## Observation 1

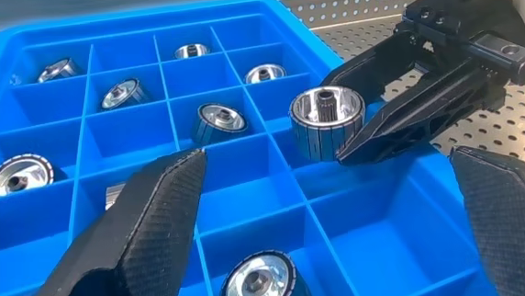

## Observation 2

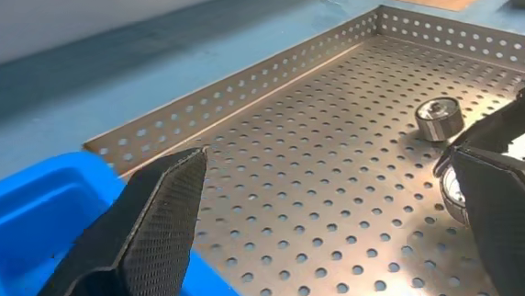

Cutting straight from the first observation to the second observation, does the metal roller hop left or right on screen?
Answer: Right
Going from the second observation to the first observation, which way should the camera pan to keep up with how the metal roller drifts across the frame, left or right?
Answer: Left
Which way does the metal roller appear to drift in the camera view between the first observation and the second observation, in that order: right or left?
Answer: Right
